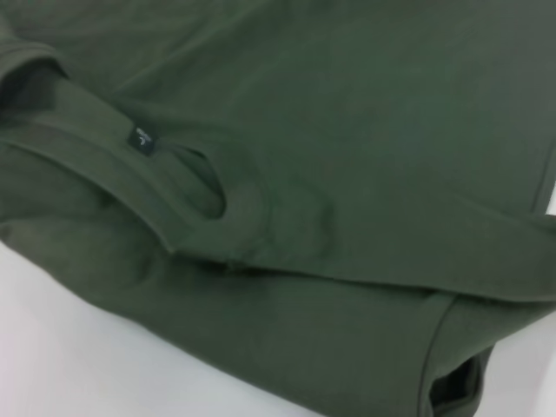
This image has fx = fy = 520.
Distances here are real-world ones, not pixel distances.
pixel column 409, row 143 ↔ pixel column 3, row 356 distance: 24.6cm
distance camera to pixel column 245, row 110: 34.8cm
real distance pixel column 539, row 283 to pixel column 245, row 110: 20.2cm
nearer the camera, pixel column 409, row 143 or pixel column 268, row 45: pixel column 409, row 143
dist pixel column 152, row 237 to pixel column 327, row 227: 9.5cm
